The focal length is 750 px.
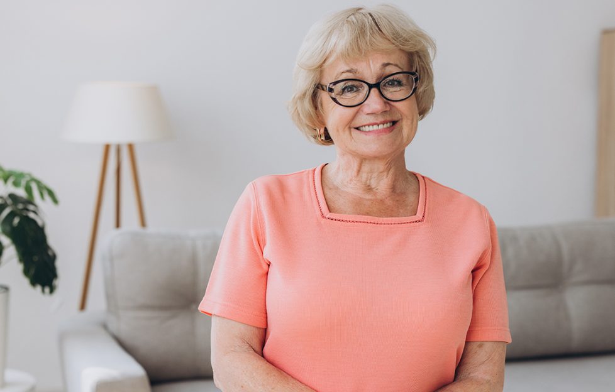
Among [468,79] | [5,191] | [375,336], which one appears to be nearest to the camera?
[375,336]

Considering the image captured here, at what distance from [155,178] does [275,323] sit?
2154 mm

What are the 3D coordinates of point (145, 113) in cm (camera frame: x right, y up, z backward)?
(-63, 32, -293)

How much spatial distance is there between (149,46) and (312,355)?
2.28 meters

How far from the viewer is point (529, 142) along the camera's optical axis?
3.85m

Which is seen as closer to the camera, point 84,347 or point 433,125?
point 84,347

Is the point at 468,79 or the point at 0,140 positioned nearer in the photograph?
the point at 0,140

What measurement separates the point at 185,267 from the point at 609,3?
2684 millimetres

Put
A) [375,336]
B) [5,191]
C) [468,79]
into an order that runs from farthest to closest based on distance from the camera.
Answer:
[468,79]
[5,191]
[375,336]

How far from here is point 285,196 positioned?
145cm

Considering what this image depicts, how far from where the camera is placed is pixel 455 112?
3.73 m

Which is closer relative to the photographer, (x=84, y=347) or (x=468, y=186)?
(x=84, y=347)

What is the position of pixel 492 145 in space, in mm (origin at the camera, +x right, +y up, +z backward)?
(938, 257, -3807)

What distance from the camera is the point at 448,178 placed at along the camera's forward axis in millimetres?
3762

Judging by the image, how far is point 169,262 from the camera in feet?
8.20

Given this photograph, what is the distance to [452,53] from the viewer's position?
3.69m

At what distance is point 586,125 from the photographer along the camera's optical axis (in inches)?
155

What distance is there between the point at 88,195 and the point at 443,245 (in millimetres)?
2270

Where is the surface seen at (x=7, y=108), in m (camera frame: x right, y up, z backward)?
(-1.26, 0.37, -3.16)

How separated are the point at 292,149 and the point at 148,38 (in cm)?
83

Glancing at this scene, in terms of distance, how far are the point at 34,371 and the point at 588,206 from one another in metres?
2.89

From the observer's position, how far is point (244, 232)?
1398 millimetres

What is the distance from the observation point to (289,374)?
138cm
